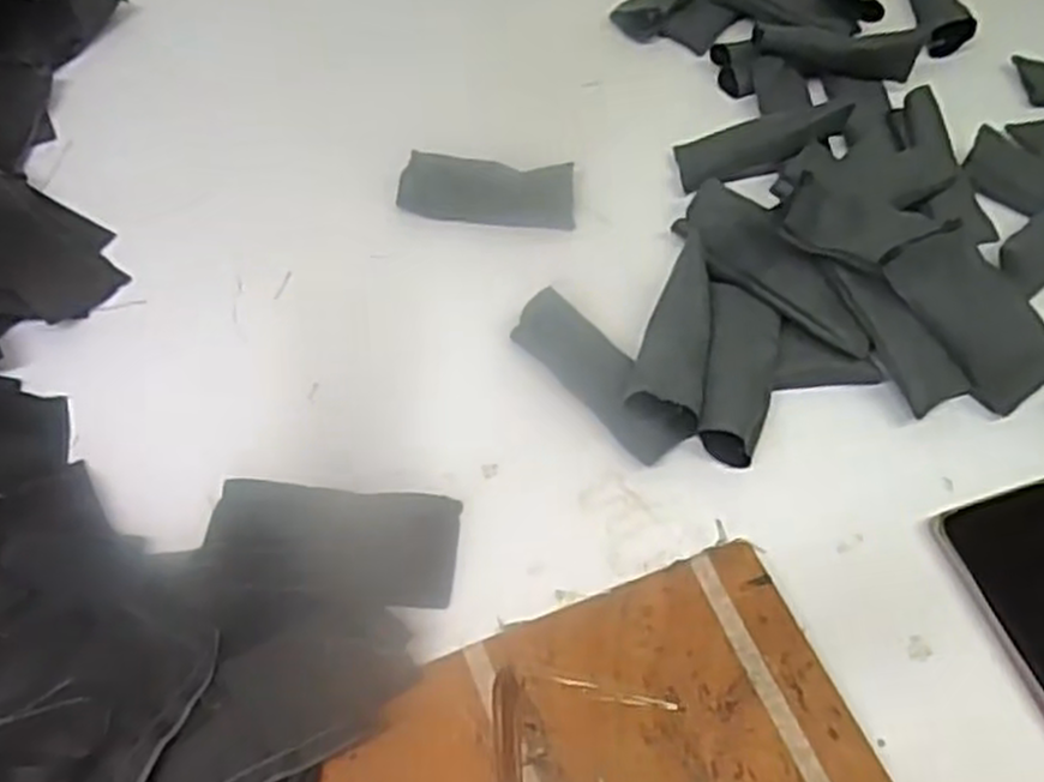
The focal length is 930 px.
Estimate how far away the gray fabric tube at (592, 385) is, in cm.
47.3
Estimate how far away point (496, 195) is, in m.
0.53
